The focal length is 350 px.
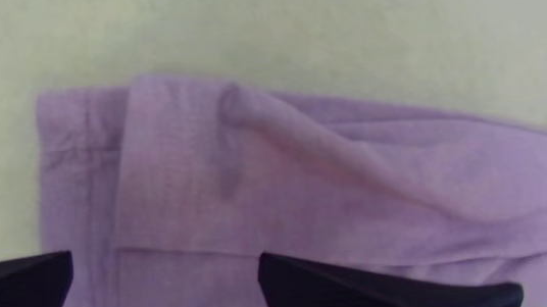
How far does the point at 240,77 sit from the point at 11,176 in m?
0.117

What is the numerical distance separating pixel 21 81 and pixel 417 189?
0.189 m

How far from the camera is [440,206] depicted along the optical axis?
0.495ft

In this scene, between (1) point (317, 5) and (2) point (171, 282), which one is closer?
(2) point (171, 282)

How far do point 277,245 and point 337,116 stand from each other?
0.063 meters

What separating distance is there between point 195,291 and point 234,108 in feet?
0.231

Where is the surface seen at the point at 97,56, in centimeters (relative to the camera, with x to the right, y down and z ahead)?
(-7.8, -4.6, 14.2)

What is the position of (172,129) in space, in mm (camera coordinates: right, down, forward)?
(-36, -9, 122)

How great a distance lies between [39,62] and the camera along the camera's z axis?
136 millimetres

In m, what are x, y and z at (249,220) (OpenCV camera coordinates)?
(-0.009, 0.025, 0.131)

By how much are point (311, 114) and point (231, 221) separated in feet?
0.195

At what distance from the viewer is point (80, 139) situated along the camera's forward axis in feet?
0.441

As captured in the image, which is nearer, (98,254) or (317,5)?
(98,254)

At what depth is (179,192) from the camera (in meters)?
0.122

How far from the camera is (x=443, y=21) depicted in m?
0.179

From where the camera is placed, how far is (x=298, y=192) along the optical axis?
0.447ft

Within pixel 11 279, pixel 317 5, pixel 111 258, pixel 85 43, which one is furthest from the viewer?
pixel 317 5

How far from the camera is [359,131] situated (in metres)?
0.152

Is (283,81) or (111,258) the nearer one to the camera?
(111,258)

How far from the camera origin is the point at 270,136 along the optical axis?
133 millimetres

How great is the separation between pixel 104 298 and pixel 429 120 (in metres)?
0.173

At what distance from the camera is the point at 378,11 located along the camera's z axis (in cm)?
17.0

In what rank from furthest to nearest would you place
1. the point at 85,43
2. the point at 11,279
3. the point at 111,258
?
the point at 85,43
the point at 111,258
the point at 11,279
